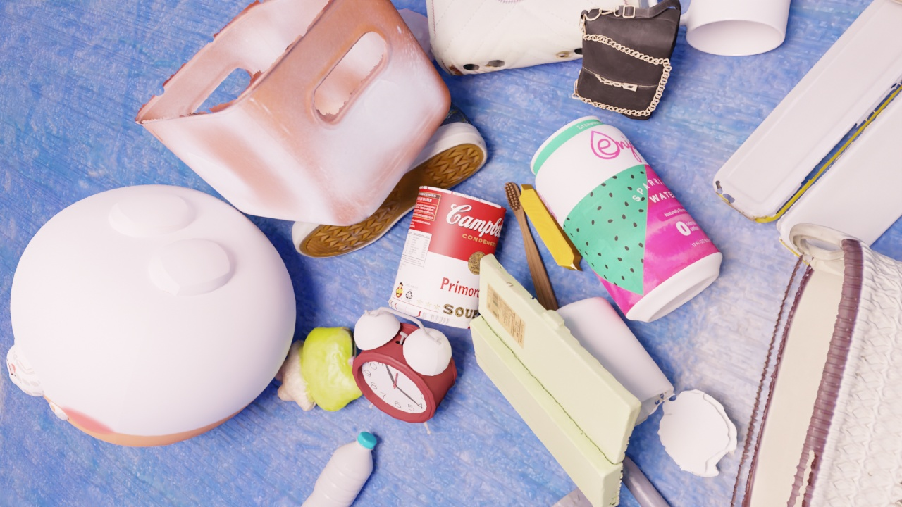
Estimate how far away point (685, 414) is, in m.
0.480
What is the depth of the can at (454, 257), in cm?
61.4
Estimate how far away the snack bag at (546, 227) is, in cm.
60.2
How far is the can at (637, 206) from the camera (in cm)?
54.0
